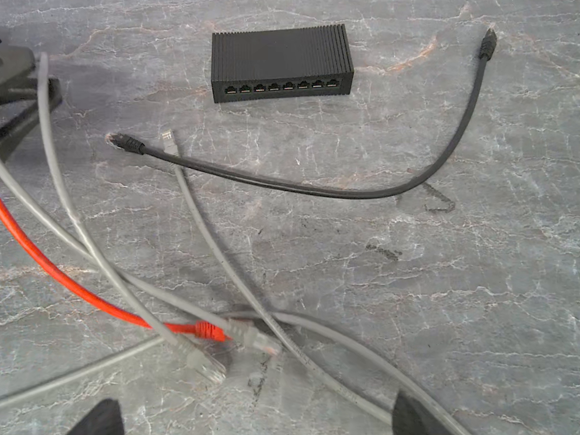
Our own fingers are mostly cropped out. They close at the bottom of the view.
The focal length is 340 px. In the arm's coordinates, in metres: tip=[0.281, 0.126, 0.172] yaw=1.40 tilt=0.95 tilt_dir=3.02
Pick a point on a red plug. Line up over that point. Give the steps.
Red plug: pixel (209, 331)
Spot straight below the gripper: (269, 415)
Error right in the image ≈ -0.042 m
Error up in the image ≈ 0.052 m
Image right, in the arm's axes = (cos(yaw), sin(yaw)) = (cos(1.40), sin(1.40)) = (0.170, 0.985)
Image up, in the arm's axes = (-sin(yaw), cos(yaw)) = (-0.985, 0.170)
Move = error right · image right + error up · image up = -0.042 · (0.170, 0.985) + 0.052 · (-0.985, 0.170) = (-0.058, -0.033) m
New position = tip + move = (0.281, 0.126) + (-0.058, -0.033) = (0.223, 0.093) m
Distance to move = √((-0.058)² + (-0.033)²) = 0.067 m
Lined up to begin with (within 0.02 m)? 0.067 ≥ 0.02, so no
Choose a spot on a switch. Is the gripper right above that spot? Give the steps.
Switch: pixel (282, 62)
Spot straight below the gripper: (269, 415)
Error right in the image ≈ 0.021 m
Error up in the image ≈ 0.289 m
Image right, in the arm's axes = (cos(yaw), sin(yaw)) = (cos(1.40), sin(1.40)) = (0.170, 0.985)
Image up, in the arm's axes = (-sin(yaw), cos(yaw)) = (-0.985, 0.170)
Move = error right · image right + error up · image up = 0.021 · (0.170, 0.985) + 0.289 · (-0.985, 0.170) = (-0.281, 0.070) m
New position = tip + move = (0.281, 0.126) + (-0.281, 0.070) = (0.000, 0.196) m
Distance to move = √((-0.281)² + 0.070²) = 0.290 m
Lined up (within 0.02 m)? 0.290 ≥ 0.02, so no
